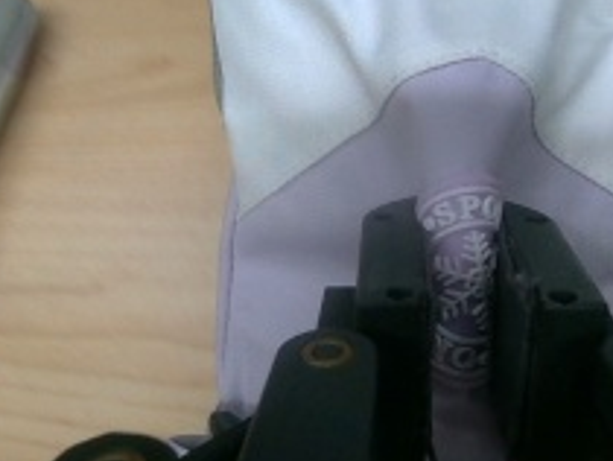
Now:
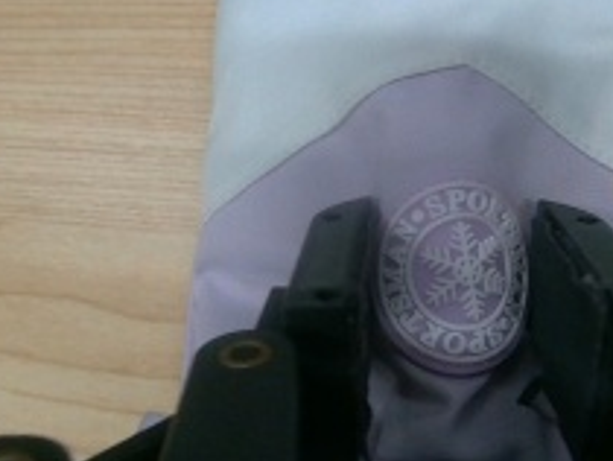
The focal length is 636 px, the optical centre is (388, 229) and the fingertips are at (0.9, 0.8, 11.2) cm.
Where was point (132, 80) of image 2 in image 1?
[193, 184]
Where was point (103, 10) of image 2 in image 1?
[171, 137]
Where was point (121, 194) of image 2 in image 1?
[188, 262]
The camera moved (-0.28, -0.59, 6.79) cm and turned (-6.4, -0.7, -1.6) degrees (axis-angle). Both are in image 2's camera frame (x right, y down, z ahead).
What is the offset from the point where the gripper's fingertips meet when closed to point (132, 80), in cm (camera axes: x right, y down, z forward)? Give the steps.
Match in image 1: (193, 184)
Lens distortion: small
Without the rotation = (193, 184) rotated by (6.4, 0.7, 1.6) degrees = (201, 107)
Shift in x = 201 − 132 = 69 px
Pixels from centre = 201 − 388 = -187 px
Depth = (focal length × move right − pixels from centre × move ahead) ÷ shift = (636 × (-0.28) − (-187) × 6.79) ÷ 69 = (-178.08 − (-1269.73)) ÷ 69 = 1091.65 ÷ 69 = 15.8 cm
Right of the camera = (x − centre x) × depth ÷ focal length = (132 − 388) × 15.8 ÷ 636 = -6.4 cm
Down from the camera = (y − centre y) × depth ÷ focal length = (80 − 229) × 15.8 ÷ 636 = -3.7 cm
Offset = (right, down, depth) − fingertips = (-6.4, -3.7, 15.8) − (0.9, 0.8, 11.2) = (-7.3, -4.5, 4.6) cm
If I closed now, would that point be between the fingertips? no
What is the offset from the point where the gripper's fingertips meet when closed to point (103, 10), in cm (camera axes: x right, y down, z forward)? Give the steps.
Match in image 1: (171, 137)
Lens distortion: small
Without the rotation = (171, 137) rotated by (6.4, 0.7, 1.6) degrees = (178, 57)
Shift in x = 178 − 103 = 75 px
Pixels from centre = 178 − 388 = -210 px
Depth = (focal length × move right − pixels from centre × move ahead) ÷ shift = (636 × (-0.28) − (-210) × 6.79) ÷ 75 = (-178.08 − (-1425.9)) ÷ 75 = 1247.82 ÷ 75 = 16.6 cm
Right of the camera = (x − centre x) × depth ÷ focal length = (103 − 388) × 16.6 ÷ 636 = -7.4 cm
Down from the camera = (y − centre y) × depth ÷ focal length = (10 − 229) × 16.6 ÷ 636 = -5.7 cm
Offset = (right, down, depth) − fingertips = (-7.4, -5.7, 16.6) − (0.9, 0.8, 11.2) = (-8.3, -6.5, 5.4) cm
If I closed now, would that point be between the fingertips? no
